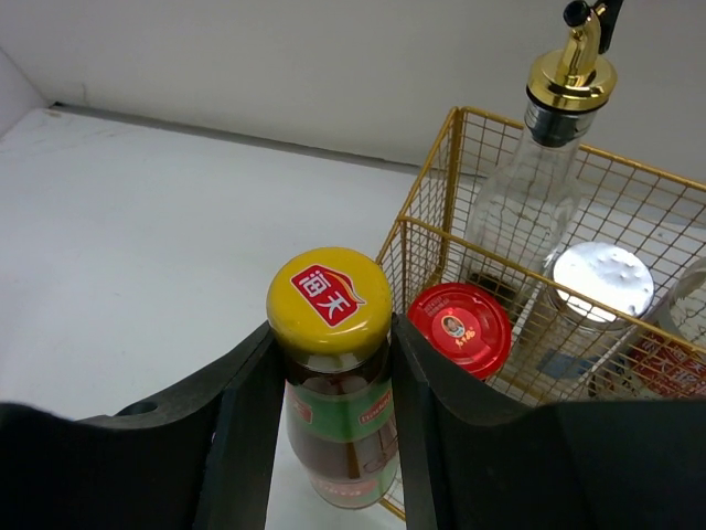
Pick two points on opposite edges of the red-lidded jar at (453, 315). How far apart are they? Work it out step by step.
True span ≈ 6.3 cm
Edge pixels: (424, 293), (508, 356)
Span in the image = sqrt((508 - 424)^2 + (356 - 293)^2) = 105 px
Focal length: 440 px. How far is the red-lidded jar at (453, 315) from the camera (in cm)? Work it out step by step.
Distance = focal length * true span / span in the image = 440 * 6.3 / 105 = 26.4 cm
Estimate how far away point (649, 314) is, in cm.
26.0
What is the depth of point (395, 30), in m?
0.45
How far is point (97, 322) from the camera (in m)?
0.51
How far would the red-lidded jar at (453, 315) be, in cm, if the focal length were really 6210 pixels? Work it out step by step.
Distance = focal length * true span / span in the image = 6210 * 6.3 / 105 = 372.6 cm
